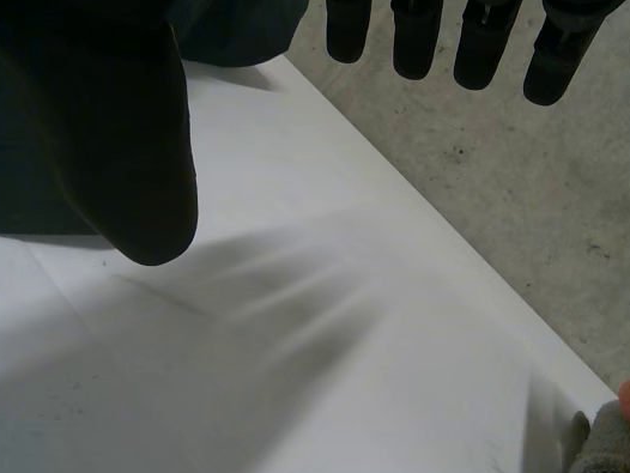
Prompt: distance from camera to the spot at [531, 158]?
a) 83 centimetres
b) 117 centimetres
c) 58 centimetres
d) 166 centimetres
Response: c)

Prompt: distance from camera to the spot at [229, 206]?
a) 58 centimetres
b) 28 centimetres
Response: b)

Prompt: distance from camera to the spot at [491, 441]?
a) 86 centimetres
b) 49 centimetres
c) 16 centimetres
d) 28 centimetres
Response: d)

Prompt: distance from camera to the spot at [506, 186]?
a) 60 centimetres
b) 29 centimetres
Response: a)

